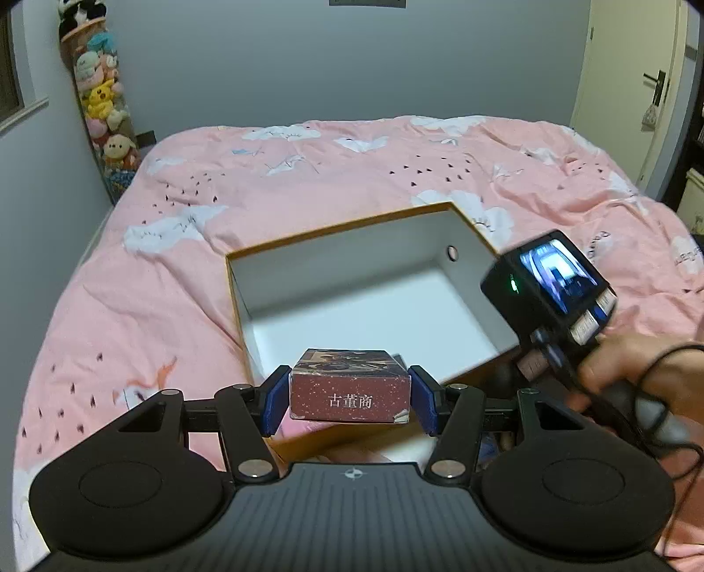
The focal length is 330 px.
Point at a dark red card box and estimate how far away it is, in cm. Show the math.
Pixel: (349, 383)
Endpoints: (289, 384), (411, 388)
Size in pixels = √((411 - 289)² + (388 - 384)²) = 122 px
Physical size ≈ 4.5 cm
Distance = focal length · physical size / size in pixels = 330 · 4.5 / 122 = 12.2 cm
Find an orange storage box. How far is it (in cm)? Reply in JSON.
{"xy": [339, 233], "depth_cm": 35.4}
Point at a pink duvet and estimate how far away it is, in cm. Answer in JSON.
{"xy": [175, 273], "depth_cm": 39.7}
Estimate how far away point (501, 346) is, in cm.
35.7
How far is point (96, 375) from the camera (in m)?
0.289
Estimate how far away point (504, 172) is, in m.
0.662
